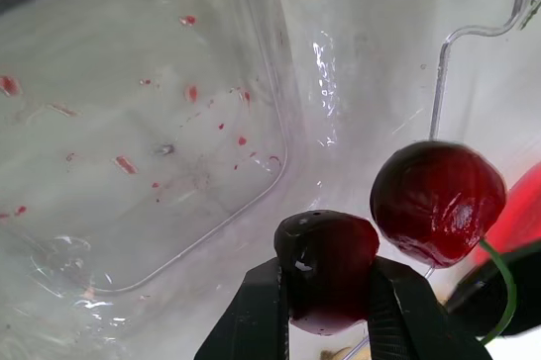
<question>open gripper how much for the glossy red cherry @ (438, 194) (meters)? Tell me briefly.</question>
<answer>The glossy red cherry @ (438, 194) is approximately 0.029 m in width.</answer>
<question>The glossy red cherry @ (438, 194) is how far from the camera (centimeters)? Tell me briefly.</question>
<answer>From the lens, the glossy red cherry @ (438, 194) is about 8.8 cm away.</answer>
